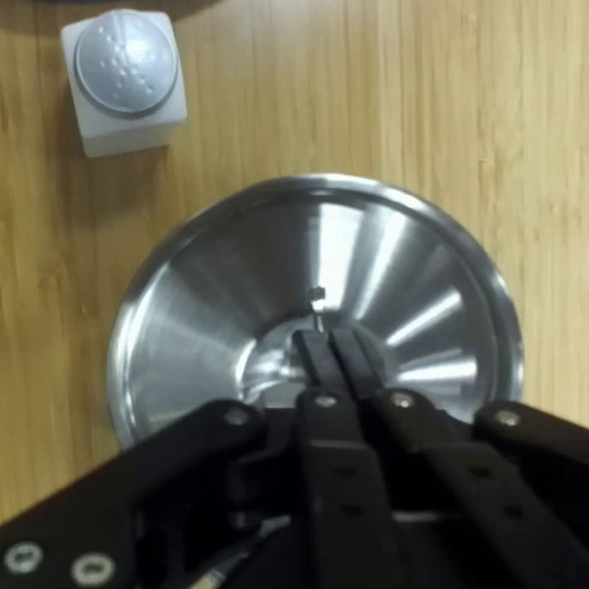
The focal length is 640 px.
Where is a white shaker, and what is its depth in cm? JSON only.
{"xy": [117, 44], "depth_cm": 19.2}
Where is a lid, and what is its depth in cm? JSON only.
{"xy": [322, 248], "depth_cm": 17.5}
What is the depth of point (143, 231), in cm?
26.2
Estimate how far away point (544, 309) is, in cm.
28.4
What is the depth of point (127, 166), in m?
0.259
